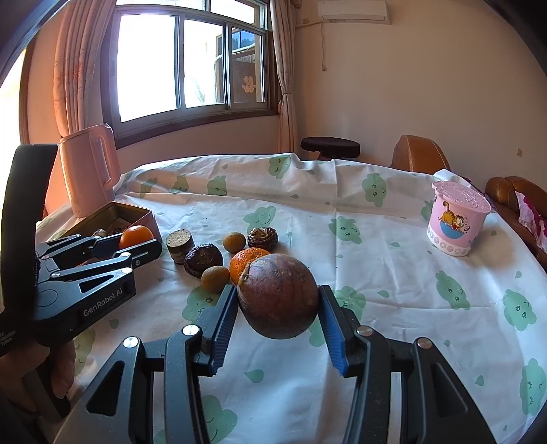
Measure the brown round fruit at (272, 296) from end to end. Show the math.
Real span ≈ 4.1 cm
Edge pixels: (239, 302), (317, 290)
Span in pixels = √((317 − 239)² + (302 − 290)²) = 79 px
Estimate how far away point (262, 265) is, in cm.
10.8
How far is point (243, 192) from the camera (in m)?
0.366
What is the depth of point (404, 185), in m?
0.316
